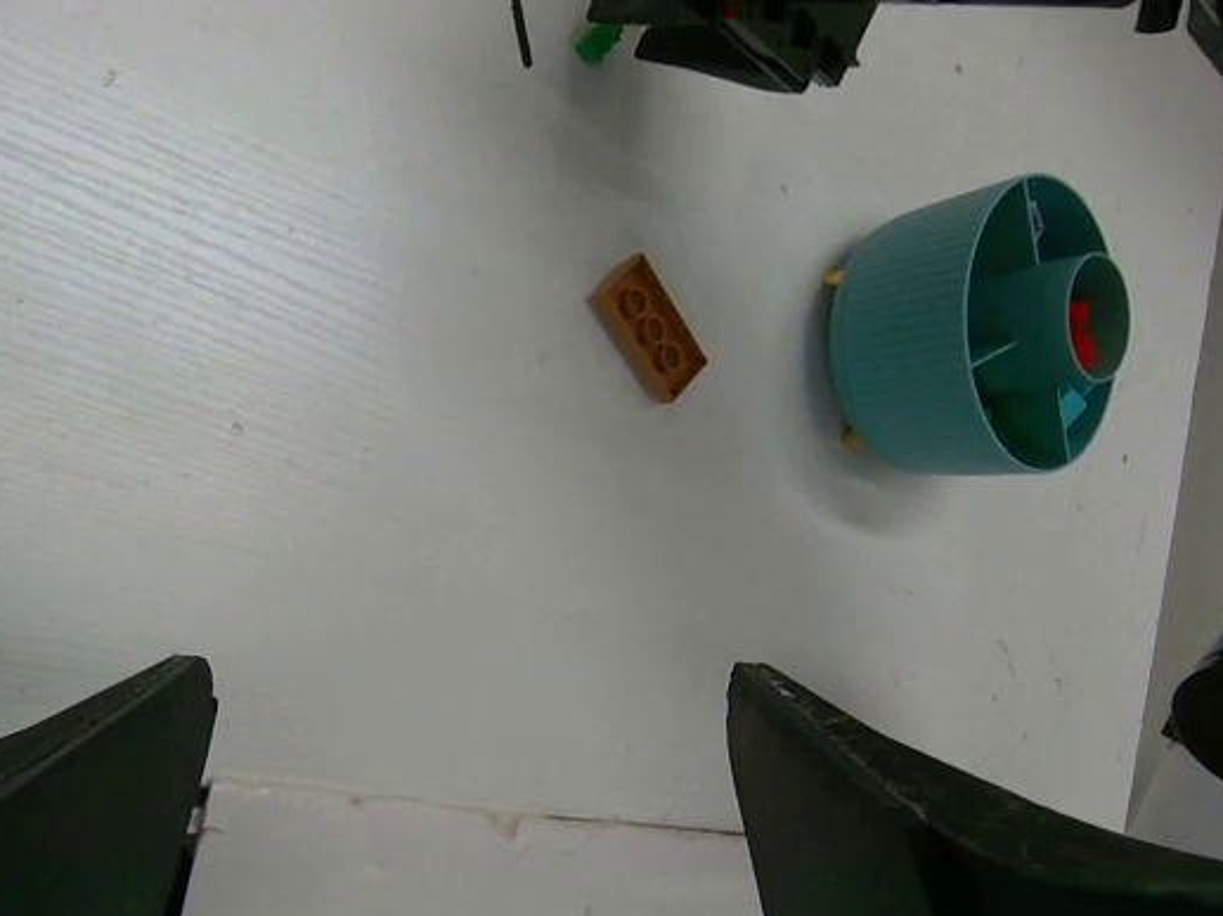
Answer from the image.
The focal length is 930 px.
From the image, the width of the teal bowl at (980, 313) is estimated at 14 cm.
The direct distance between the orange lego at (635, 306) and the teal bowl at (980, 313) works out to 18 cm.
